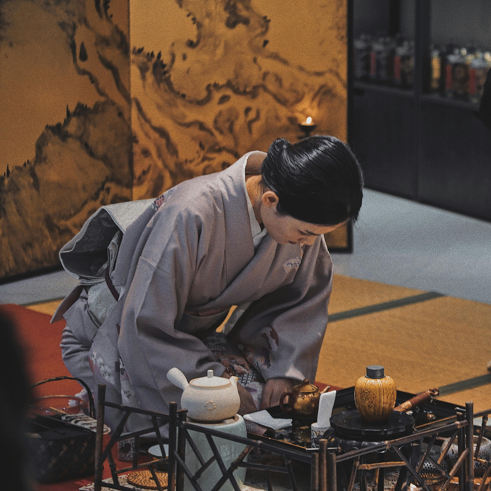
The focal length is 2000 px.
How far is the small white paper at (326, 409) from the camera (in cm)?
416.7
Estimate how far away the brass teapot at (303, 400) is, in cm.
442.1
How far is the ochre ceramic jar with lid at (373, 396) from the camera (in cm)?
393.0
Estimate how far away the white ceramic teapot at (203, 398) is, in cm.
380.7
